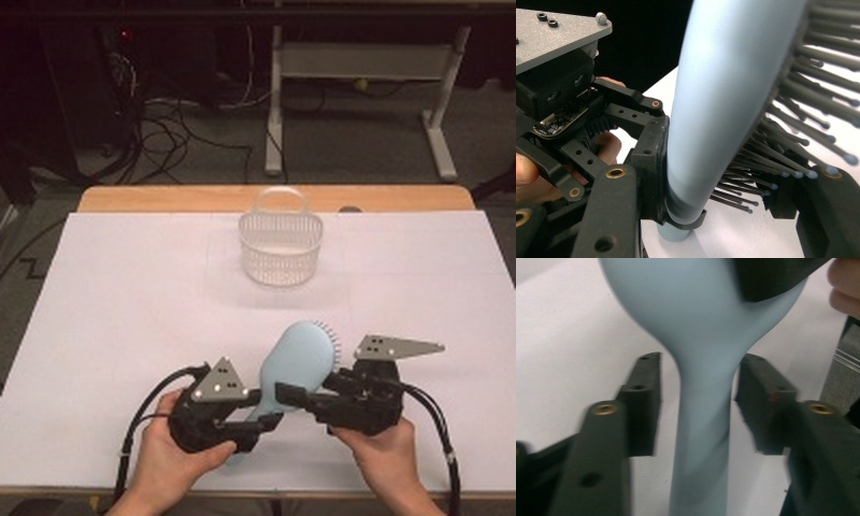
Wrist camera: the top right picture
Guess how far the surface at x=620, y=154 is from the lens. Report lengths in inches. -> 14.0 in.
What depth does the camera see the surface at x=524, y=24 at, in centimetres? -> 13.4 cm.
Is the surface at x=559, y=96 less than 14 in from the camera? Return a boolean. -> True
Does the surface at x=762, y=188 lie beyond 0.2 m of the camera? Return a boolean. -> False
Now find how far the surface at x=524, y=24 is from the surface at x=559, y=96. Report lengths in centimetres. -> 4.4 cm.
